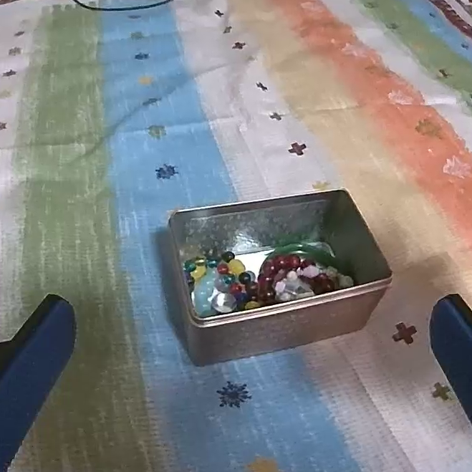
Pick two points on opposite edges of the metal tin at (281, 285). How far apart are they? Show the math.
True size ≈ 11.2 cm
Edge pixels: (265, 199), (293, 346)
Size in the image = √((293 − 265)² + (346 − 199)²) = 150 px
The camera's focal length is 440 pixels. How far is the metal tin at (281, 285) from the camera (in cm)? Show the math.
Distance = focal length × true size / size in the image = 440 × 11.2 / 150 = 32.9 cm
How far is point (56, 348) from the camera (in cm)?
9.8
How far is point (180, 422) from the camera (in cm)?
25.8
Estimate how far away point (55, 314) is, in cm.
10.1
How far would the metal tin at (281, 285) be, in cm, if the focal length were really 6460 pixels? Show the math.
Distance = focal length × true size / size in the image = 6460 × 11.2 / 150 = 482.3 cm
